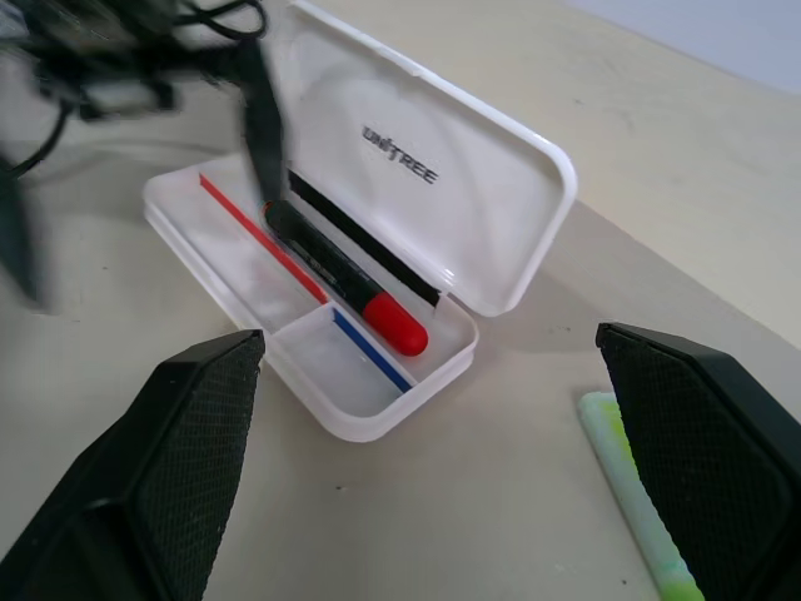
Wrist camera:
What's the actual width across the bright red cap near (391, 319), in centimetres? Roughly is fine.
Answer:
2 cm.
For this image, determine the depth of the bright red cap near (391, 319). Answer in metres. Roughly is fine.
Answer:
0.25 m.
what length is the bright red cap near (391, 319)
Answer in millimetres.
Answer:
37 mm.
